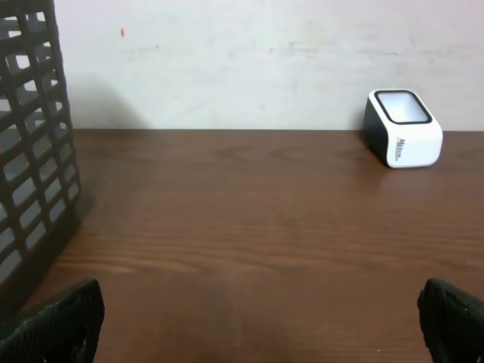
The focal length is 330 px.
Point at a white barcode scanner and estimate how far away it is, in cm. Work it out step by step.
Pixel: (402, 130)
Endpoints: (363, 129), (441, 129)
Span in the image = 441 - 363 = 78 px
Physical span ≈ 11.9 cm
Depth = focal length · physical span / span in the image = 330 · 11.9 / 78 = 50.3 cm
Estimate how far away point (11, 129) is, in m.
0.255
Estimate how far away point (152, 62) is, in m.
0.554
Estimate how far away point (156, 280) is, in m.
0.308
